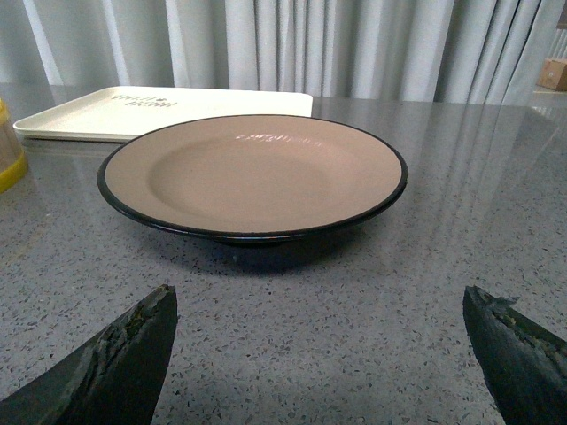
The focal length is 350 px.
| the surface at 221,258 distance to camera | 24cm |
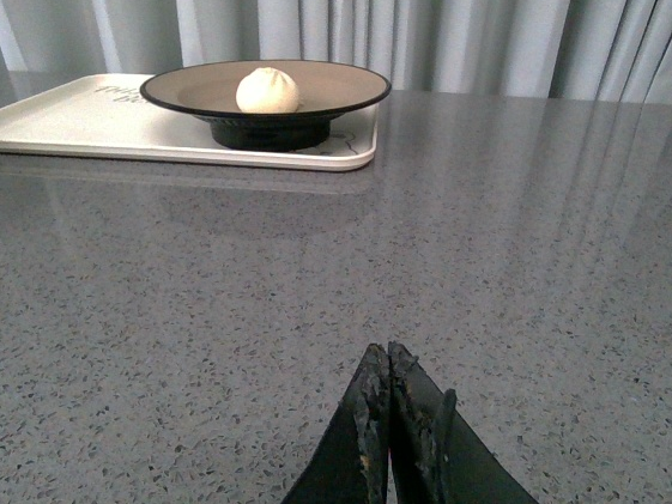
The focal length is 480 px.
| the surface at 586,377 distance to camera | 20cm |
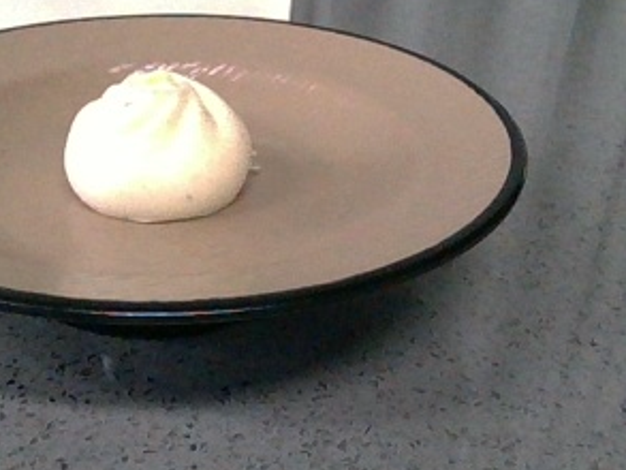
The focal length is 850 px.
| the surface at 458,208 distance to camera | 23cm |
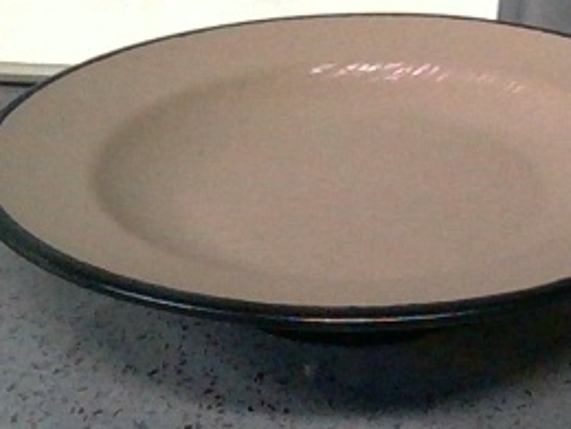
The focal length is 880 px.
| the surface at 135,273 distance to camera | 20cm |
